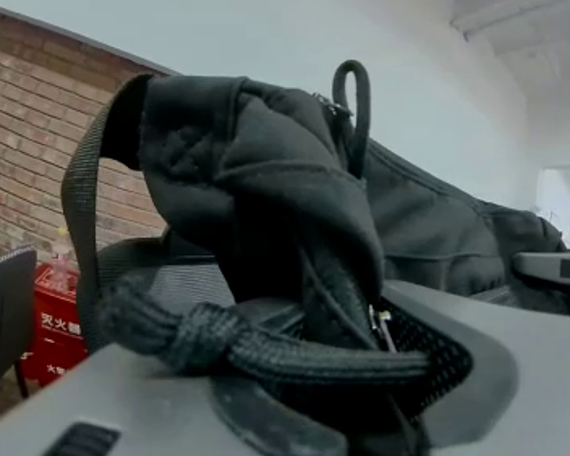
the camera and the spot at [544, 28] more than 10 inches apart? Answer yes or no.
Yes.

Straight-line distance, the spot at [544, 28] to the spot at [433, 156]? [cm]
Around 160.2 centimetres.

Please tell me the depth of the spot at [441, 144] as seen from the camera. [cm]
Its depth is about 127.4 centimetres.

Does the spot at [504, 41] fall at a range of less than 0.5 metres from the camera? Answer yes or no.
No.

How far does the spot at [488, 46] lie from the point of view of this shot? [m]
Somewhere near 1.221 metres.

